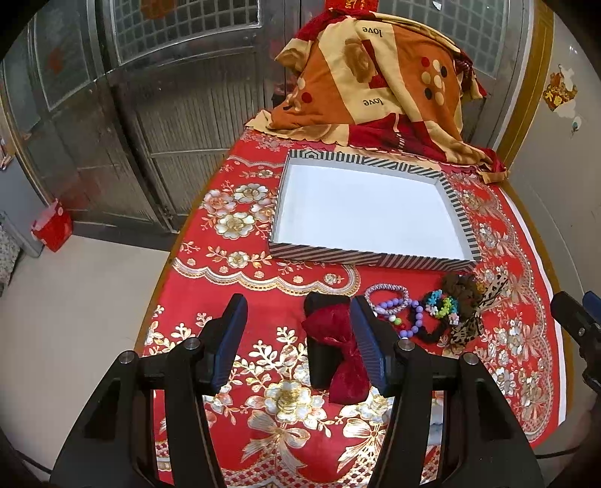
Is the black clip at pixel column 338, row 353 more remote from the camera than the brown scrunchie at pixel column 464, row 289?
No
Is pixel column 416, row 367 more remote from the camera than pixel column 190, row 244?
No
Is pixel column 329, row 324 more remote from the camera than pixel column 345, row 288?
No
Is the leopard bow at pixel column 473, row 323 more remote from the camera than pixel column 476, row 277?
No
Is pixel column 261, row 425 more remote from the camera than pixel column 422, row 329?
No
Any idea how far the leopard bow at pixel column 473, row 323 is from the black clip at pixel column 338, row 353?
186 millimetres
